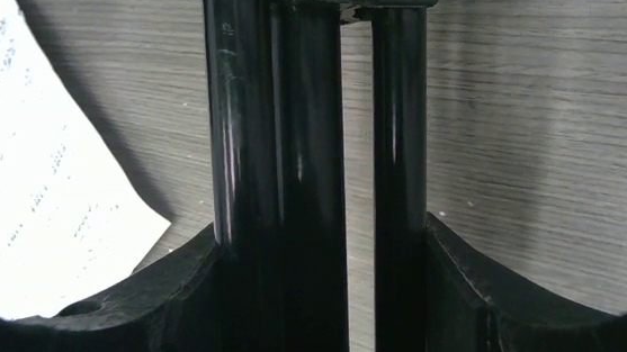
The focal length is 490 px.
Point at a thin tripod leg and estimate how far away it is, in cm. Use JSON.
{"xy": [396, 23], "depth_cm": 11.3}
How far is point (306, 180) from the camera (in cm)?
10.5
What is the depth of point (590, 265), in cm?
16.4
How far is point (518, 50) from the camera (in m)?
0.167
